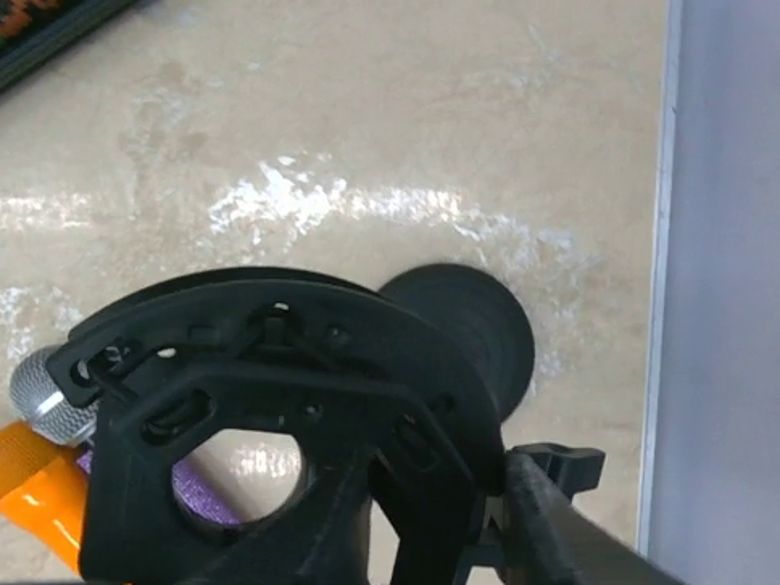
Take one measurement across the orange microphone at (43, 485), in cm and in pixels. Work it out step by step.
Real size: about 4.9 cm
Edges: (15, 524), (71, 448)
Size in the image = sqrt((71 - 15)^2 + (524 - 448)^2) = 94 px
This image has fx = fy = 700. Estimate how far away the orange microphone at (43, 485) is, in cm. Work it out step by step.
Distance = focal length * real size / size in the image = 700 * 4.9 / 94 = 36.5 cm
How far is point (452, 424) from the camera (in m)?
0.140
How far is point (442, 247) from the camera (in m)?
0.418
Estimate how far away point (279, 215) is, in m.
0.404
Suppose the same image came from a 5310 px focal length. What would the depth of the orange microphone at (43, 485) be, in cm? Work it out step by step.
Distance = focal length * real size / size in the image = 5310 * 4.9 / 94 = 276.8 cm
